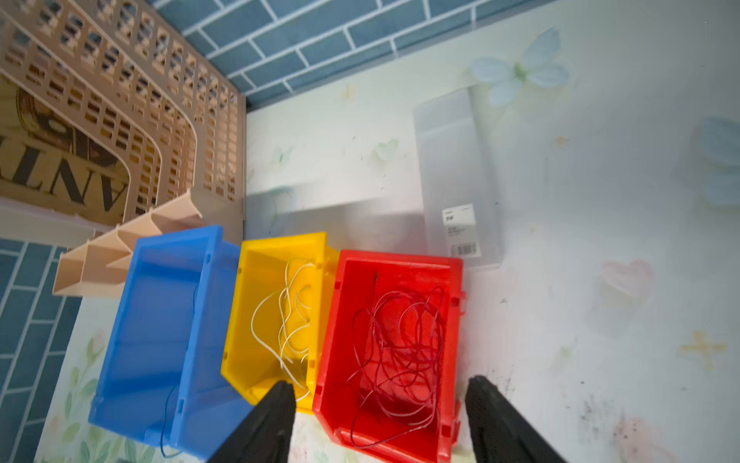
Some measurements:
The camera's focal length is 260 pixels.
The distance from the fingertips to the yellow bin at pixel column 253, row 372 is 0.28 m.
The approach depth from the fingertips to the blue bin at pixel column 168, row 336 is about 0.20 m.
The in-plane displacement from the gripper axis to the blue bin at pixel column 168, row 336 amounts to 0.29 m left and 0.19 m down.
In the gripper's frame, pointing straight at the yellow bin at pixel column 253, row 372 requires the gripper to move down.
